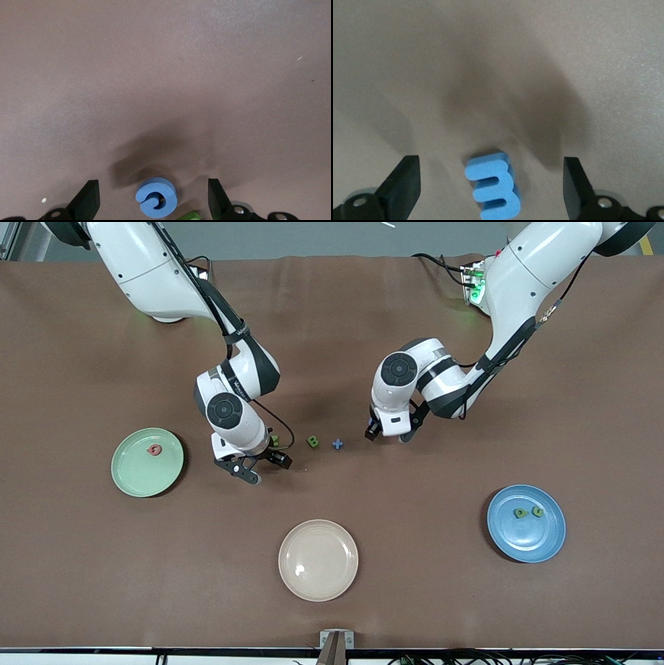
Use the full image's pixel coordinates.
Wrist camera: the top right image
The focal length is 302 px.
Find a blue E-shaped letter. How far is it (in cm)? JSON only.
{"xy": [493, 187], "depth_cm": 15.9}
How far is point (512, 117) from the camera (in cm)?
15.7
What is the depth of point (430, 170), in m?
0.168
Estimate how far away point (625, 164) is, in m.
0.158
